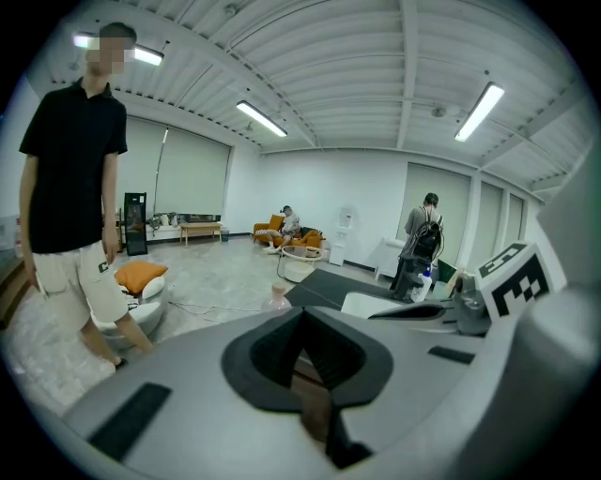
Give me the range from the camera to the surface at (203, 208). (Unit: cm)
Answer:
292 centimeters
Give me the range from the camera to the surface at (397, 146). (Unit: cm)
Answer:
204 centimeters
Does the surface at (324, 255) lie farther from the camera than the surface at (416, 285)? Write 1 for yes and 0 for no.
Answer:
1
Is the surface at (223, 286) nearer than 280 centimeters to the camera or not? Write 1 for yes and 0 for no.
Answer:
1
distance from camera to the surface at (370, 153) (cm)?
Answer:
250 centimeters
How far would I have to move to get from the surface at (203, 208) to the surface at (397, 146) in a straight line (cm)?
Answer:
430 centimeters
